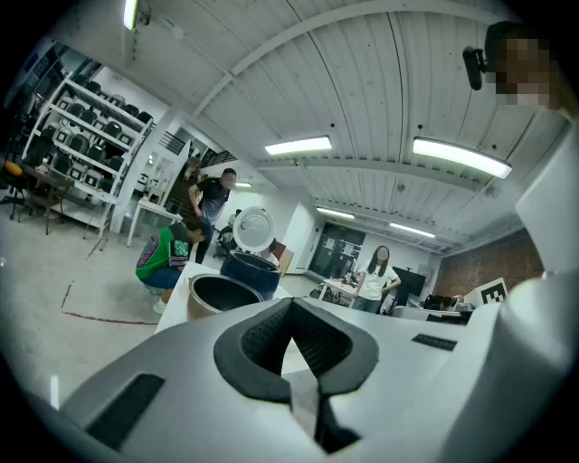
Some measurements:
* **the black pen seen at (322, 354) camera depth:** Not visible.
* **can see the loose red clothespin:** NO.
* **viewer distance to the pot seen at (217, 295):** 0.43m.
